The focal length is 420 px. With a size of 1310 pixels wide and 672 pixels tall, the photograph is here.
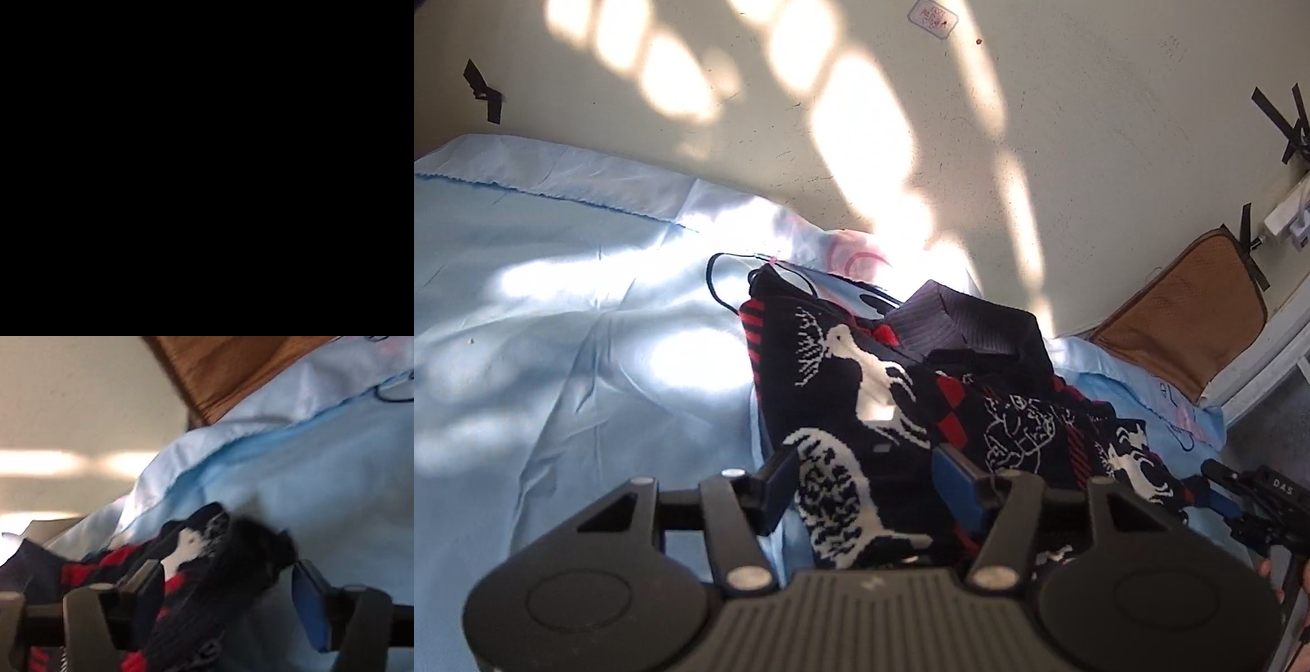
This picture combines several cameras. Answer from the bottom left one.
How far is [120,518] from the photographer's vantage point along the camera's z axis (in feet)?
1.141

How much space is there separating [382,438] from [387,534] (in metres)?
0.065

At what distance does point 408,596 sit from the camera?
6.18 inches

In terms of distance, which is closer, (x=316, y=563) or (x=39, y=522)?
(x=316, y=563)

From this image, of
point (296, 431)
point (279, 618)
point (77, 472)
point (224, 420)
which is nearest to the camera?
point (279, 618)

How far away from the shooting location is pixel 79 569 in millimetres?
298

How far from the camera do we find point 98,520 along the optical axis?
0.360 meters

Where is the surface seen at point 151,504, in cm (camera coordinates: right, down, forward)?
(-4.3, 0.0, 32.5)

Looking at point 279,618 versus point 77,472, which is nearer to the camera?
point 279,618

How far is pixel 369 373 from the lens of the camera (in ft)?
0.847

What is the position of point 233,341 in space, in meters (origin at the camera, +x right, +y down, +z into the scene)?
(0.020, -0.123, 0.305)

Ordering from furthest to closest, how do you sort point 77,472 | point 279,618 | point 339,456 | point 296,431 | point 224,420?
point 77,472, point 224,420, point 296,431, point 339,456, point 279,618

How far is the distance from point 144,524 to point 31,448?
131 mm

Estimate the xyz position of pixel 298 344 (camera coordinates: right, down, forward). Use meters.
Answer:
(0.072, -0.126, 0.312)

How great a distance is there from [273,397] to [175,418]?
3.80 inches

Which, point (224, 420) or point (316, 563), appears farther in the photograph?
point (224, 420)

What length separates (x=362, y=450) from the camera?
226 millimetres

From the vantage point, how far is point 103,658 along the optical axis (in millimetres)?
66

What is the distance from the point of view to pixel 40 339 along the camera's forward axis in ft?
0.982

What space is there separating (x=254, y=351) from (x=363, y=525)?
17.8 centimetres

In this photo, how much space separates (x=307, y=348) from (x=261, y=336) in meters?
0.038

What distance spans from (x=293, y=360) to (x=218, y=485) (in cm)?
12.1

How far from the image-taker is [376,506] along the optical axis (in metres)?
0.199
